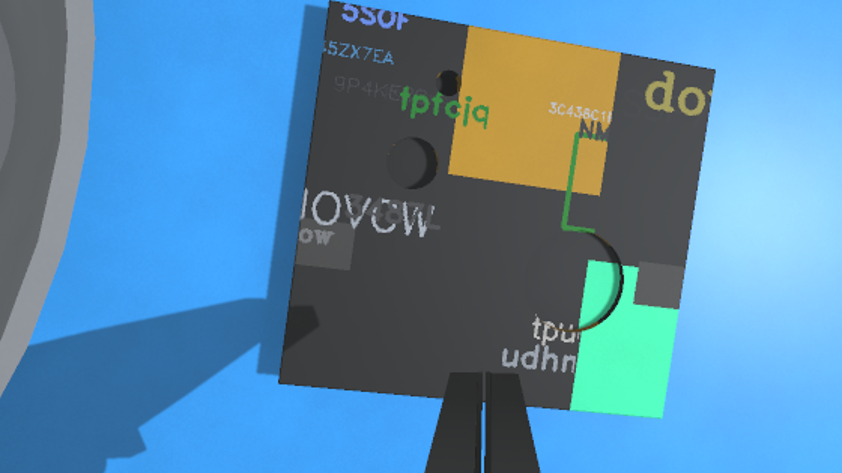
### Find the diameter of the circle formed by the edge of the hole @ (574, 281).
3 cm

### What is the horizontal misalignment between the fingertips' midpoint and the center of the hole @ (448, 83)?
7 cm

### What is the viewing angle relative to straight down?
6 degrees

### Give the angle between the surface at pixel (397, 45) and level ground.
0 degrees

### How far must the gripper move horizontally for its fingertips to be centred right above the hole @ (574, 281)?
4 cm

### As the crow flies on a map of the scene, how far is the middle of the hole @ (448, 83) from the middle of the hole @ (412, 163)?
3 cm

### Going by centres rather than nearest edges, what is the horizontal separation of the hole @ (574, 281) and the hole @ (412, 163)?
6 cm

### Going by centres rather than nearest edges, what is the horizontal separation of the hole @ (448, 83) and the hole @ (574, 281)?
8 cm

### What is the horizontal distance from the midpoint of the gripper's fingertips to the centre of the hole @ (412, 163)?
5 cm

